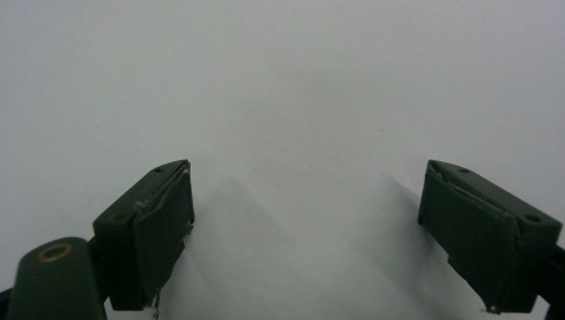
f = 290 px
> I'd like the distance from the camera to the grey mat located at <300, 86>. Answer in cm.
13.3
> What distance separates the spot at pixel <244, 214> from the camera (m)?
0.105
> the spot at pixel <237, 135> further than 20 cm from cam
Nope.
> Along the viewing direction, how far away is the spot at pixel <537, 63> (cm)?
14.1
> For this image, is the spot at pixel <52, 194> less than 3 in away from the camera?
Nope.
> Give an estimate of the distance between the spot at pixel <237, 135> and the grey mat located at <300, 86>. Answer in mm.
38
